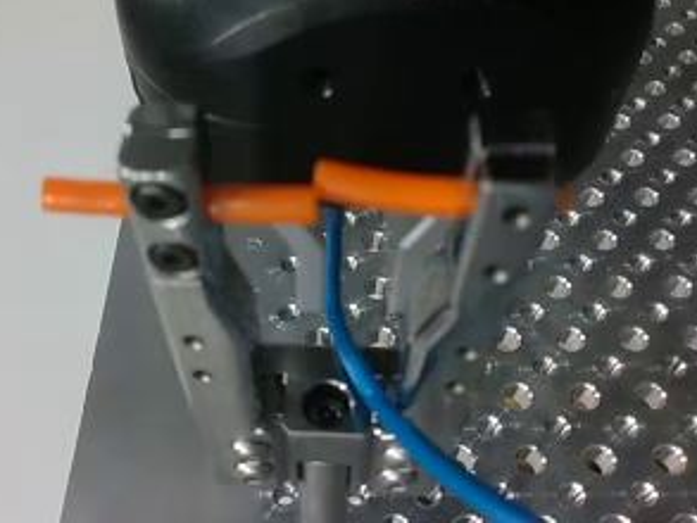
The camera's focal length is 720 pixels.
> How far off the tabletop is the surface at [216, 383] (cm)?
13.7 cm
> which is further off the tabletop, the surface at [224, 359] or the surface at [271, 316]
the surface at [224, 359]
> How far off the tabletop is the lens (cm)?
20.3 cm
